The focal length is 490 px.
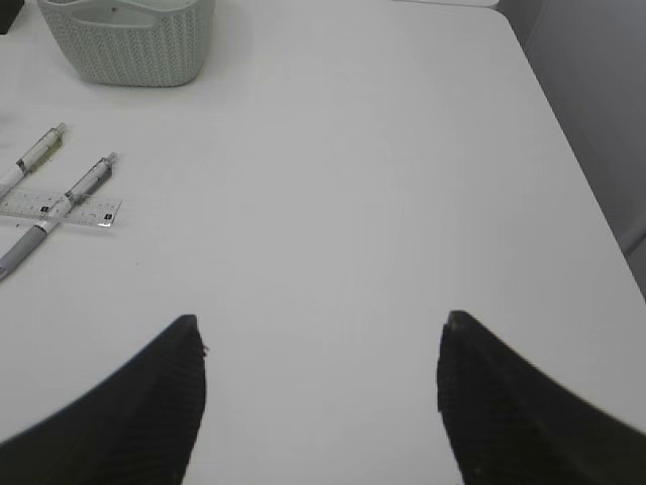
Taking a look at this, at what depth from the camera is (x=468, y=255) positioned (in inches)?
16.59

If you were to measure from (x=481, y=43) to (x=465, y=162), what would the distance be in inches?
8.58

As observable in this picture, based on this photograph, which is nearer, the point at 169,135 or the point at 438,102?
the point at 169,135

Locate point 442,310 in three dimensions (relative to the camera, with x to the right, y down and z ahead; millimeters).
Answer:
(92, 68, 386)

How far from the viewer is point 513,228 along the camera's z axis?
44.4 centimetres

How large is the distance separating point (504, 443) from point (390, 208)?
1.202 ft

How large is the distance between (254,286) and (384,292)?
102 mm

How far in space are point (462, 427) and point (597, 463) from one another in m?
0.044

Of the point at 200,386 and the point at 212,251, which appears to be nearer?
the point at 200,386

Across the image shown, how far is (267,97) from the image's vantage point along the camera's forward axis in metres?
0.525

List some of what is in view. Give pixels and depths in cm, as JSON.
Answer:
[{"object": "ruler", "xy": [61, 211], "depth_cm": 39.8}]

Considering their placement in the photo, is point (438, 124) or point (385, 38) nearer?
point (438, 124)

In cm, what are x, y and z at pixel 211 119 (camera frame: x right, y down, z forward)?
(-11.3, -10.3, 49.6)

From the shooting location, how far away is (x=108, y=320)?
1.167ft

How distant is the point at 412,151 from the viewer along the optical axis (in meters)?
0.494

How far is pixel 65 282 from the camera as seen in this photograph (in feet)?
1.216

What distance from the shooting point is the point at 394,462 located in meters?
0.316

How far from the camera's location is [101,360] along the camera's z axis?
0.338 metres
